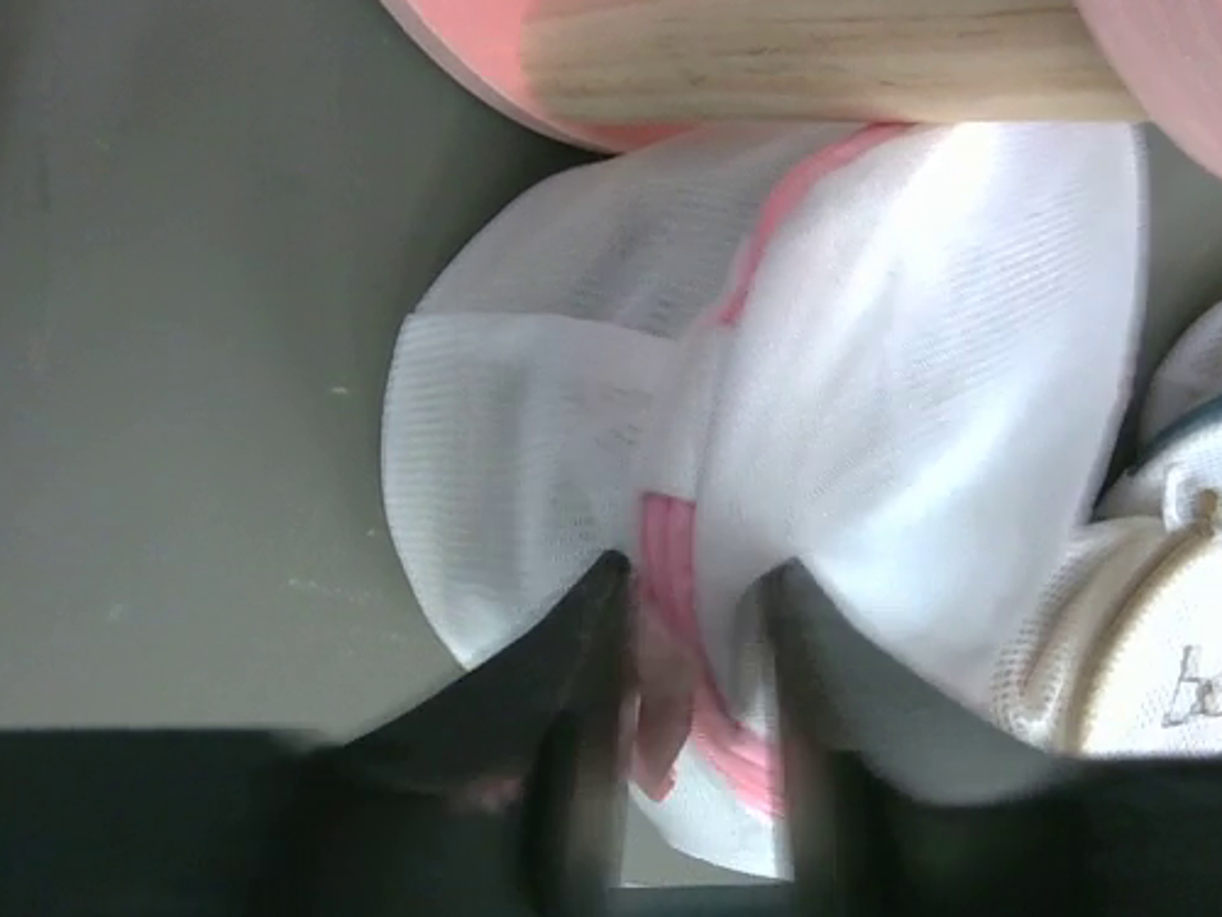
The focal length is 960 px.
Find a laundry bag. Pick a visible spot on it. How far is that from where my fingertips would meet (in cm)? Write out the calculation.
Where the fingertips would meet: at (695, 572), depth ≈ 14.9 cm
Laundry bag: at (729, 355), depth ≈ 13.4 cm
Forward = object depth - fingertip depth = 13.4 - 14.9 = -1.5 cm
Right of the fingertips ≈ 0.5 cm
Down from the fingertips ≈ -3.2 cm
Distance = √(forward² + right² + down²) = √((-1.5)² + 0.5² + (-3.2)²) = 3.6 cm
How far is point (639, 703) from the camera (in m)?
0.142
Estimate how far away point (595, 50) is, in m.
0.187
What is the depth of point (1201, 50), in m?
0.088
